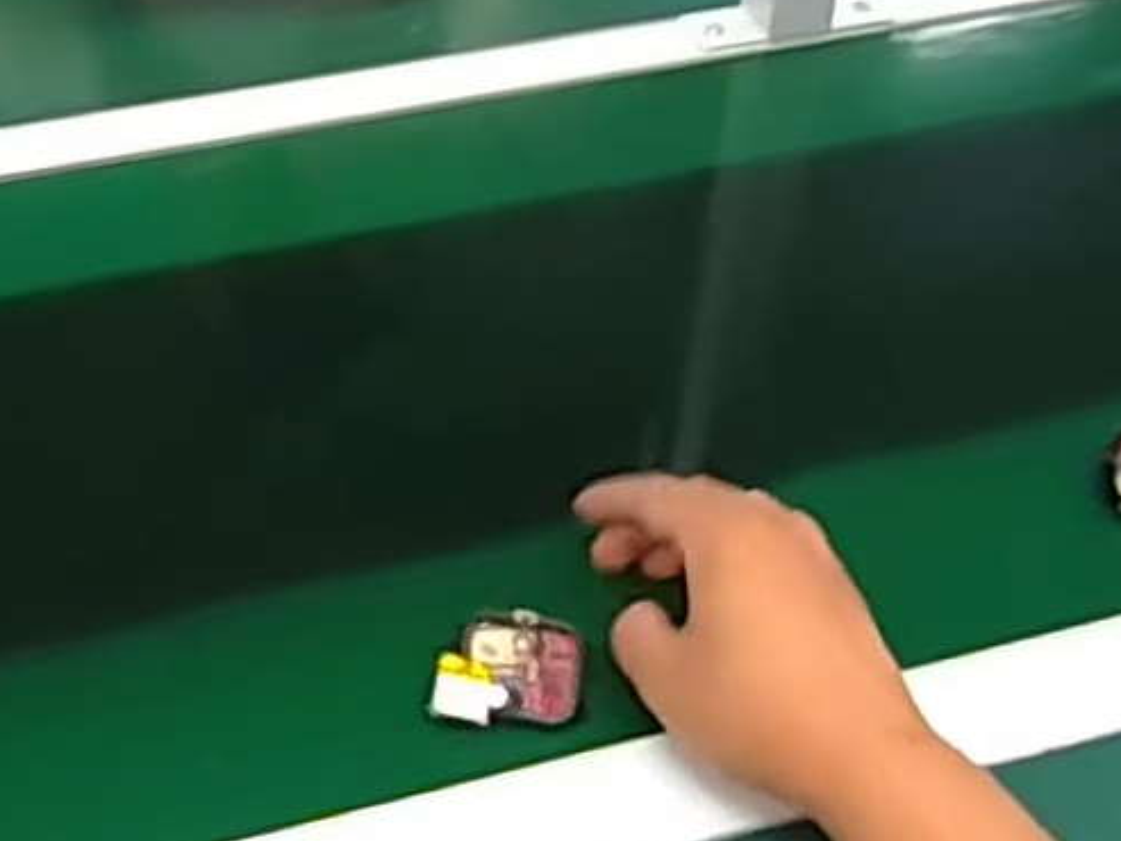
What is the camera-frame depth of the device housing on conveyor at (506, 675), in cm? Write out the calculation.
Edges: (433, 665), (584, 665)
Real size across the line of sight ≈ 5.3 cm
Size in pixels = 584 − 433 = 151 px
Focal length ≈ 1510 px
Distance = focal length × real size / size in pixels = 1510 × 5.3 / 151 = 53.0 cm
